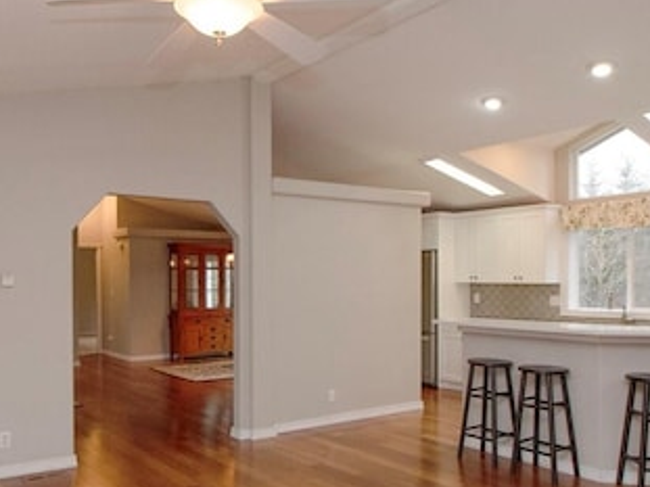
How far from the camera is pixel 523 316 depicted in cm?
812

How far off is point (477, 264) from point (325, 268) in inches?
110

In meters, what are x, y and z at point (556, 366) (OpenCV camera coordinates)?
(1.69, 0.93, 5.05)

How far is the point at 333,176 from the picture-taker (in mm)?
8133

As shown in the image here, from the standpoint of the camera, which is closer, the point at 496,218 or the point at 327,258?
the point at 327,258

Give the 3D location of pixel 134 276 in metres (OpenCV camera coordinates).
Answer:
(-3.17, 0.56, 10.34)

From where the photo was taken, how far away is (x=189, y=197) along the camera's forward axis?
215 inches

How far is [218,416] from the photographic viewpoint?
21.2 feet

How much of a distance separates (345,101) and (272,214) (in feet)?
4.33

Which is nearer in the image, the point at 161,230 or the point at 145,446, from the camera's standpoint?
the point at 145,446

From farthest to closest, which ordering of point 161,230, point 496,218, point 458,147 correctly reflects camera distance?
point 161,230 > point 496,218 > point 458,147

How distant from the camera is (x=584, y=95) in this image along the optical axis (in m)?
5.42

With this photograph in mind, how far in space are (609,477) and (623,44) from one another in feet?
9.65

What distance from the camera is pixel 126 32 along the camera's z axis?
11.6 feet

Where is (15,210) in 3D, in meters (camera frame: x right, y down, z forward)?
(-2.24, -0.24, 4.41)

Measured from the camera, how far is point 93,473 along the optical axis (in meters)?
4.43

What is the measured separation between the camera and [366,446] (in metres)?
5.45

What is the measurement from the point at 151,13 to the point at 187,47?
0.89 meters

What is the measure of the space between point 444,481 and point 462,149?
133 inches

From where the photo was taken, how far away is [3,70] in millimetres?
3727

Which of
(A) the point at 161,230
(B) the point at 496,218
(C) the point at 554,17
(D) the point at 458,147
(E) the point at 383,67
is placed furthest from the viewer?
(A) the point at 161,230

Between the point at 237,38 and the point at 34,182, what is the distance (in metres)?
1.79

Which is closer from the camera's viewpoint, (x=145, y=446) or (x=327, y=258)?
(x=145, y=446)
